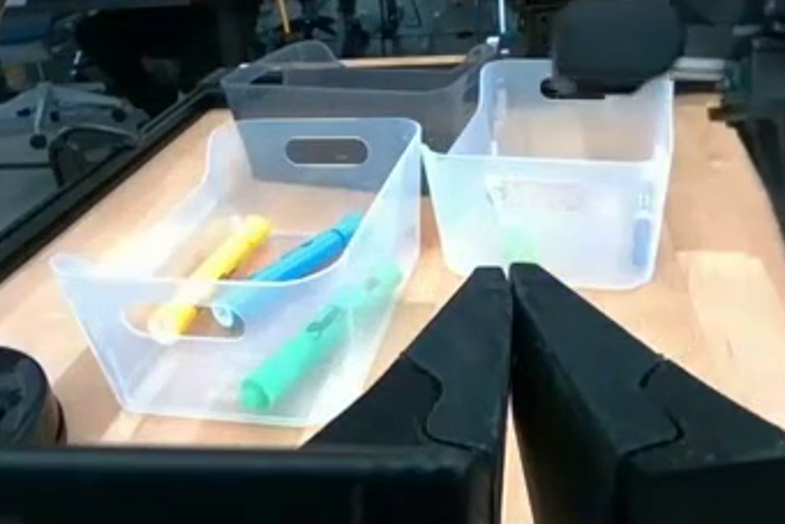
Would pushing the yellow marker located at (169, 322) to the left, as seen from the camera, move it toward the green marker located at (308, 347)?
no

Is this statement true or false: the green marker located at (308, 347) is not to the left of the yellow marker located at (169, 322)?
true

